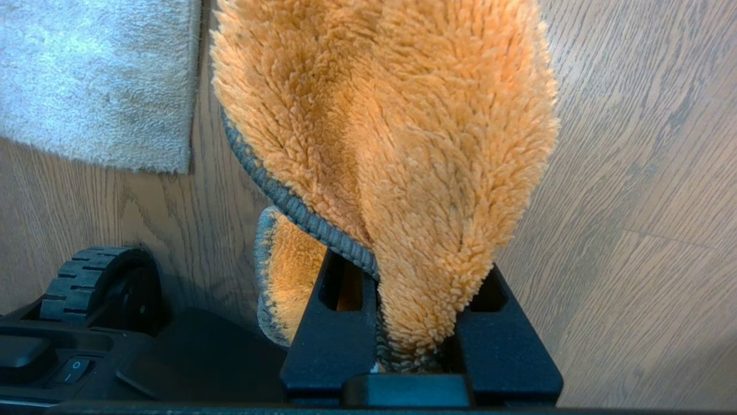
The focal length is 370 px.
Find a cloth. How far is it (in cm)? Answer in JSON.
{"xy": [98, 55], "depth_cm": 37.4}
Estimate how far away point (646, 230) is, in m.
0.467
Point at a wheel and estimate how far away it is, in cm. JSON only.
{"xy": [98, 267], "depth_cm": 41.1}
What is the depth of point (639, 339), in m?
0.537
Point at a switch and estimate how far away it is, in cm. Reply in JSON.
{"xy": [72, 370], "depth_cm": 35.5}
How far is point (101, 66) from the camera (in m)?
0.377
